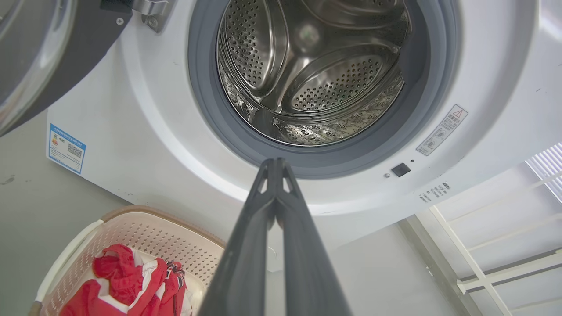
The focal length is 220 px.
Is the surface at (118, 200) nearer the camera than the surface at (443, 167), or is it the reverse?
the surface at (443, 167)
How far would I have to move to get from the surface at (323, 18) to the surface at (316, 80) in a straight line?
17.8cm
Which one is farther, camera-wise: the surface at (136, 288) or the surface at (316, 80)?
the surface at (316, 80)
